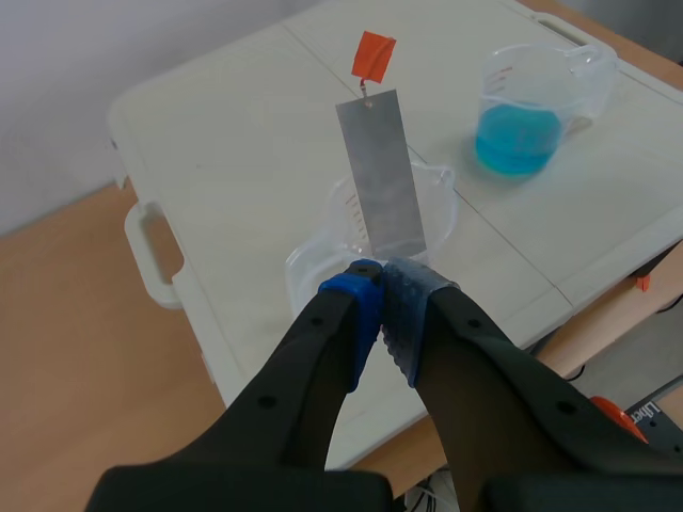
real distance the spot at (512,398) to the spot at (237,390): 0.286 meters
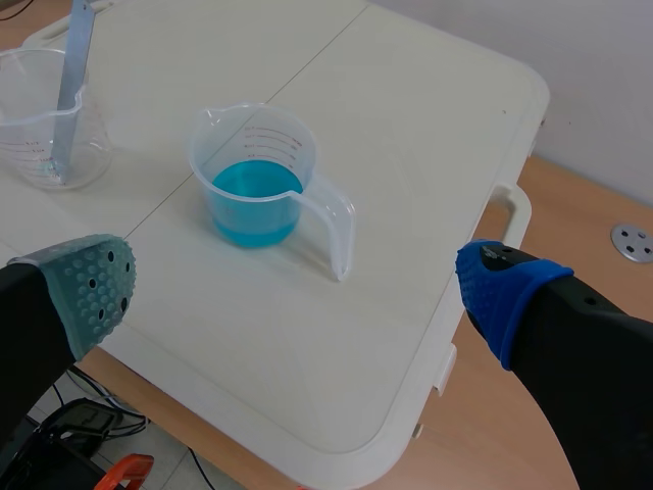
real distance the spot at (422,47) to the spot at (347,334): 0.390 meters
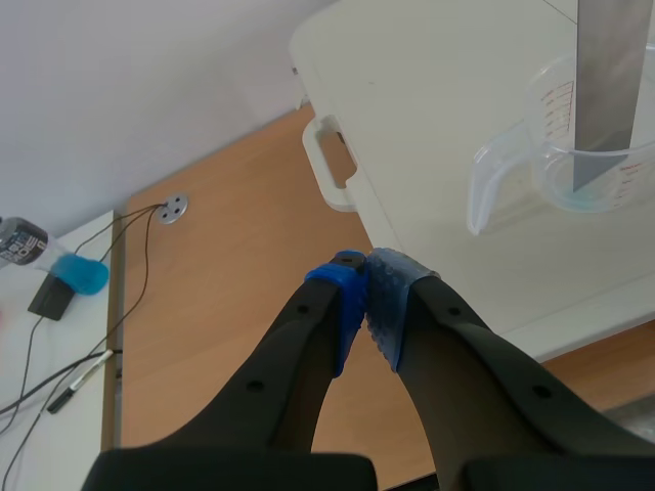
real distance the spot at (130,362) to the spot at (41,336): 0.232 meters
